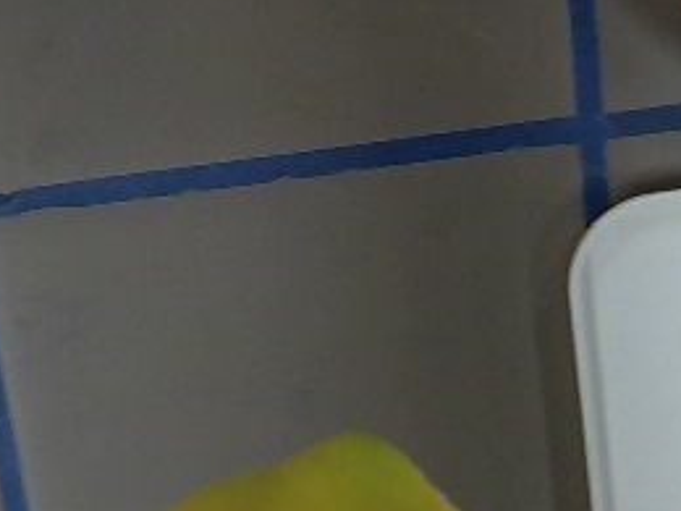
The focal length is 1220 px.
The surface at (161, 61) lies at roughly 43.9 centimeters from the camera.
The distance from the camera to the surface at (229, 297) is 46.3 centimeters.
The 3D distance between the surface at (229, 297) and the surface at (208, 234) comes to 2.6 centimeters.
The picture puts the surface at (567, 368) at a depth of 48.3 centimeters.
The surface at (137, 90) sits 44.0 centimeters from the camera.
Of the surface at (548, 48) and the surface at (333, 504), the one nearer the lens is the surface at (333, 504).
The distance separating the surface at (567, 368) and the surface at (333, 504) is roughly 34.4 centimeters.
